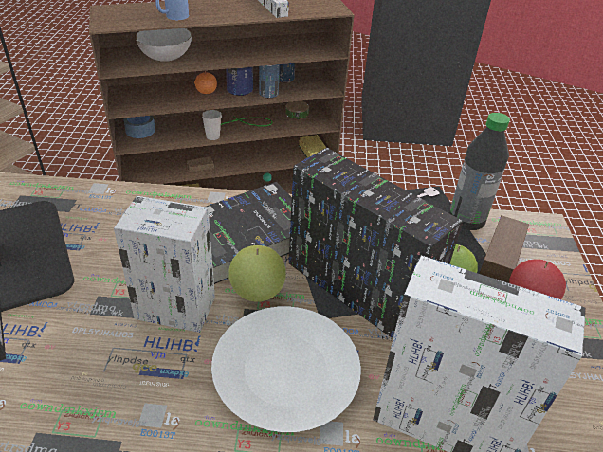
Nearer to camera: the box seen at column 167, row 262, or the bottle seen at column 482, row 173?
box
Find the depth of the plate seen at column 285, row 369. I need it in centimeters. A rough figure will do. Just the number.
69
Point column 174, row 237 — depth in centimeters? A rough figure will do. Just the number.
63
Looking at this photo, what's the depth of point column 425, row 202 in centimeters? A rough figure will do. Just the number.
67
